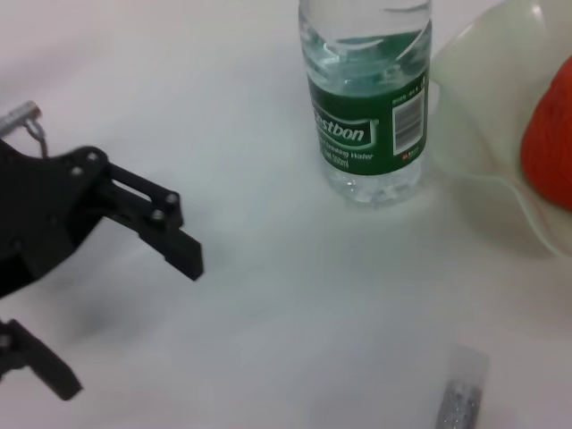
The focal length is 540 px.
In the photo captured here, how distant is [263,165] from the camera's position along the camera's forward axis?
0.345 m

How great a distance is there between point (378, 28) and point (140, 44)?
0.299 metres

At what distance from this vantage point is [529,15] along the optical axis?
1.045 feet

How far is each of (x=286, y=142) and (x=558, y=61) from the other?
17.1cm

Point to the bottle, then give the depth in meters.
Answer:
(371, 107), 0.250 meters

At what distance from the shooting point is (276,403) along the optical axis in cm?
24.4

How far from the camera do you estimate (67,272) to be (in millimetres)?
315

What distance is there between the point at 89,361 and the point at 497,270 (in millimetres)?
209

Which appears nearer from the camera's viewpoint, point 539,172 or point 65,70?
point 539,172

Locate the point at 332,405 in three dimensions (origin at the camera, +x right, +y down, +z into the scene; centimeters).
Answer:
(1.8, 8.3, 24.0)

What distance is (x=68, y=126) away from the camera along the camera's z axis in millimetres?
408

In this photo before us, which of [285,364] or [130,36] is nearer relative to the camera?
[285,364]

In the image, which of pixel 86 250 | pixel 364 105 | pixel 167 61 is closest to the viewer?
pixel 364 105

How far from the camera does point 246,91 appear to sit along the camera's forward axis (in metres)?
0.399

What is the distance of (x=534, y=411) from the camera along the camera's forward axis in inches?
8.88

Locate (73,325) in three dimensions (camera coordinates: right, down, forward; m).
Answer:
(-0.116, 0.058, 0.290)

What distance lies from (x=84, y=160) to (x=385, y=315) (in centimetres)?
15.4

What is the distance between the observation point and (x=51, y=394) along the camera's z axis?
0.266 meters

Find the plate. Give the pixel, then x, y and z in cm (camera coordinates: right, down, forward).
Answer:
(487, 116), at (11.2, -5.7, 31.2)
